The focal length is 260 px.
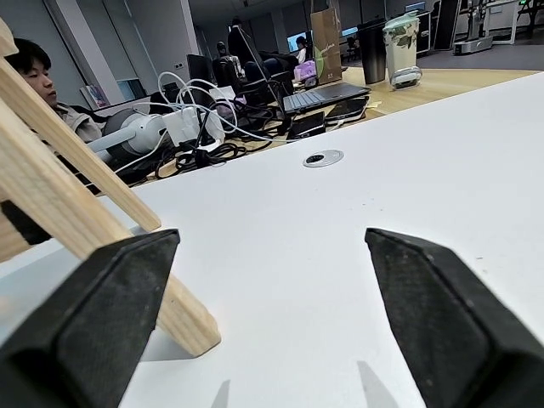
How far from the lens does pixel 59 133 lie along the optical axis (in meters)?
0.25

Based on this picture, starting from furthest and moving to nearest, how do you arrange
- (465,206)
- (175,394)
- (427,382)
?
(465,206) → (175,394) → (427,382)

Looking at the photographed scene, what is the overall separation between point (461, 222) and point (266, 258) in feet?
0.48

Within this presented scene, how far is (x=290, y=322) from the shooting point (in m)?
0.15

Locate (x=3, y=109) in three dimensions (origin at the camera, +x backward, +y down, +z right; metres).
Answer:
(-0.107, -0.047, -0.114)

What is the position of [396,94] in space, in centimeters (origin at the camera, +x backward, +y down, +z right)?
(-57.2, -27.6, 27.5)

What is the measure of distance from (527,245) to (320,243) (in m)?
0.13

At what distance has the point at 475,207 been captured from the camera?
19.4 centimetres

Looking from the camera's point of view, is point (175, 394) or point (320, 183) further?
point (320, 183)

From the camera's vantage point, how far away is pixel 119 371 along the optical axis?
6.4cm

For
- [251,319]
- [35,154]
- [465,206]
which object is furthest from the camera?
[465,206]

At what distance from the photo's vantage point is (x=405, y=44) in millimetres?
706

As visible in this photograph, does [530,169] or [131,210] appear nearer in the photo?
[530,169]

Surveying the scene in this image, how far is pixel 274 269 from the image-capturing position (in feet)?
0.64

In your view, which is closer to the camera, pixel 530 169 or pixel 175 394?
pixel 175 394

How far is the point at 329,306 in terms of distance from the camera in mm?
156

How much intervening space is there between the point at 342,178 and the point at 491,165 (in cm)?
13.2

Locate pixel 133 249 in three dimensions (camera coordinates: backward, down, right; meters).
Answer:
(-0.072, 0.008, -0.039)

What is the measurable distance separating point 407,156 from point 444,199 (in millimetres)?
98

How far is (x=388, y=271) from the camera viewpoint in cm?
8.3

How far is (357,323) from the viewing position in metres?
0.14

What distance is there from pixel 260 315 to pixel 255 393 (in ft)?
0.15

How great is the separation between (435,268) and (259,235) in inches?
7.23
